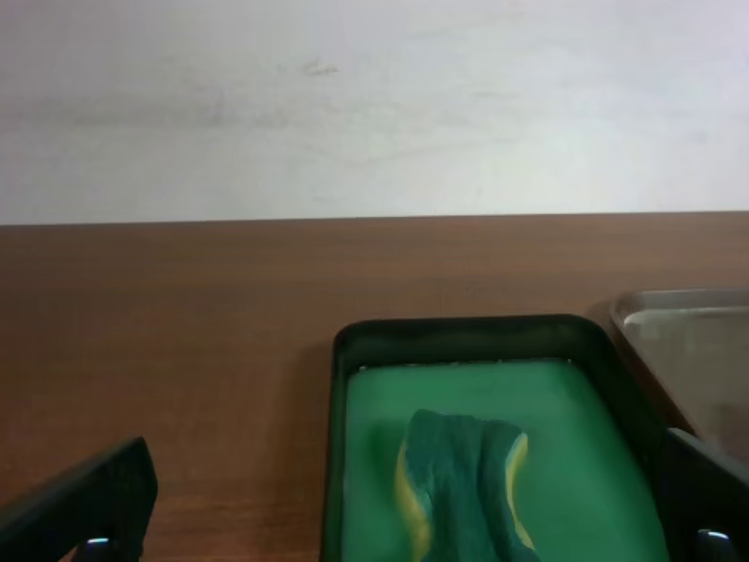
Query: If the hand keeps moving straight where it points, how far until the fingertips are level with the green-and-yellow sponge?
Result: 13.3 cm
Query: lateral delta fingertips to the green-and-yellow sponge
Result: right: 3.0 cm
